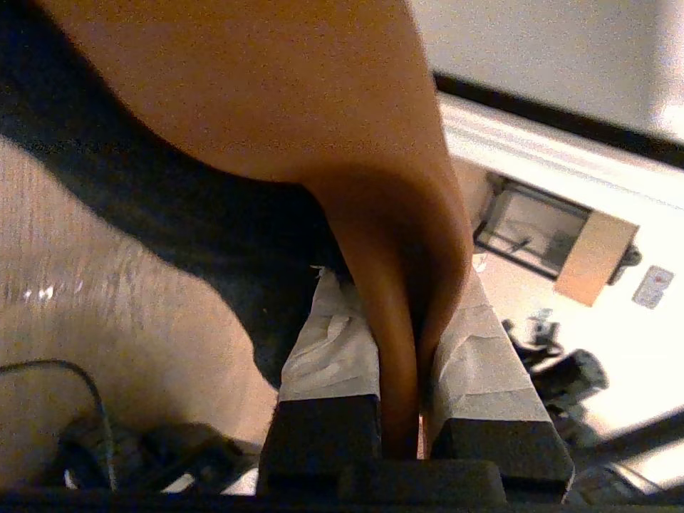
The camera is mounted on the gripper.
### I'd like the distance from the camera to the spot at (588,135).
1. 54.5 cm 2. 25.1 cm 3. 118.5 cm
1. 54.5 cm

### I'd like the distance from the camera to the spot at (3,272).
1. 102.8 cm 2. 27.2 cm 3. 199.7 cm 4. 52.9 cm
4. 52.9 cm

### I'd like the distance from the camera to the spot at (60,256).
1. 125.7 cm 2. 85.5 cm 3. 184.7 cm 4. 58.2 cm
4. 58.2 cm

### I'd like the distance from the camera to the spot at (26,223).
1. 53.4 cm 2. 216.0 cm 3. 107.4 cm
1. 53.4 cm

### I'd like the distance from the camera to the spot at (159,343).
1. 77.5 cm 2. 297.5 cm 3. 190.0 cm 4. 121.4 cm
1. 77.5 cm

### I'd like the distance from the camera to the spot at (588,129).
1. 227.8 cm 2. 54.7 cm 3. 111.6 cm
2. 54.7 cm

